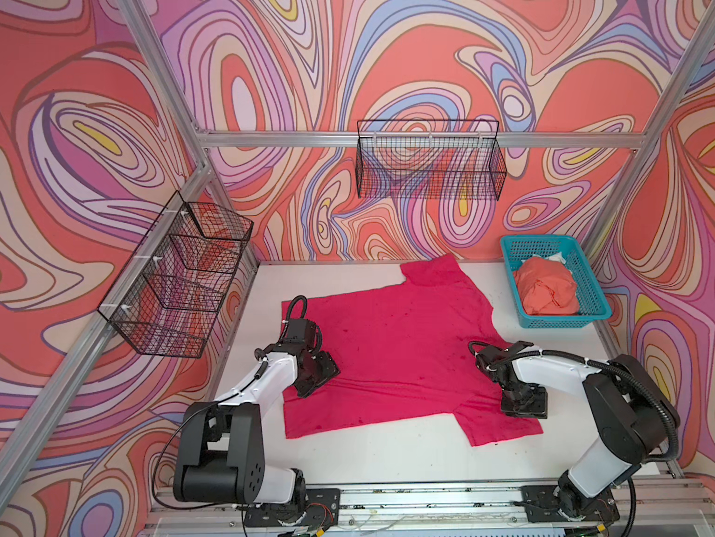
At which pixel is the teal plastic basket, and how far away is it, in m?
(514, 250), 1.207 m
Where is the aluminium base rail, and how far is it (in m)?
(427, 522), 0.736 m
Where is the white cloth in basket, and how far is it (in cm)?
(560, 260), 120.3 cm
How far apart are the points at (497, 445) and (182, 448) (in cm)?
67.2
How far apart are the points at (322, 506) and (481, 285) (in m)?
0.788
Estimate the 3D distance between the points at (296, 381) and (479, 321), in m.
0.569
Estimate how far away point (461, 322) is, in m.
1.069
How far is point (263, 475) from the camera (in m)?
0.480
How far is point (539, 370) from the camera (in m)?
0.613
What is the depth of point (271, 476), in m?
0.562
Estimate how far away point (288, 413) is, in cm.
88.0
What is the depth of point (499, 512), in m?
0.741
